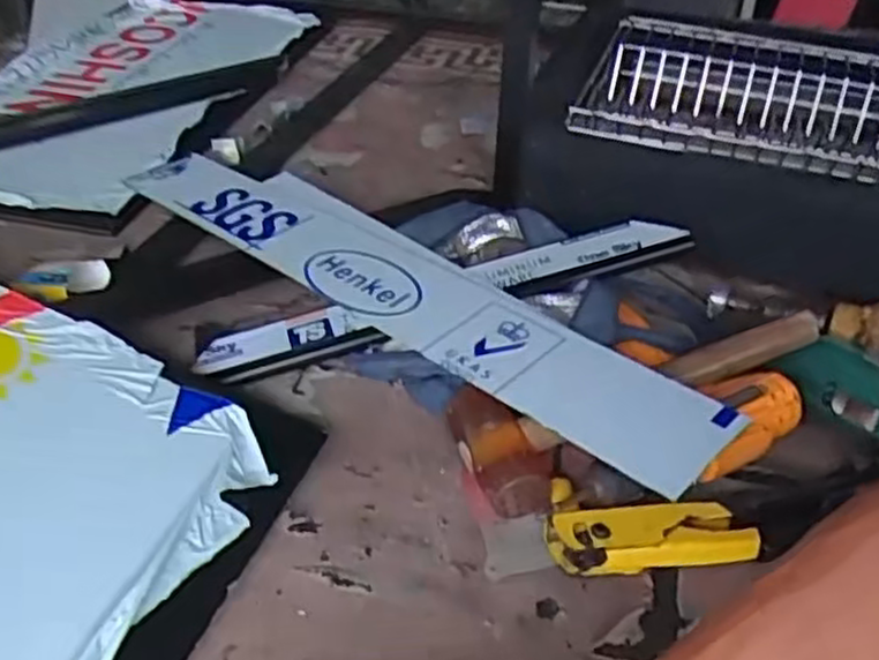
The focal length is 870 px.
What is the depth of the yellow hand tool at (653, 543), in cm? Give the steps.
Edge pixels: (547, 546), (758, 531)
True size parallel to the image plane ≈ 14.0 cm
Size in the image = √((758 − 547)² + (546 − 531)²) = 212 px
Depth = focal length × true size / size in the image = 870 × 14.0 / 212 = 57.5 cm
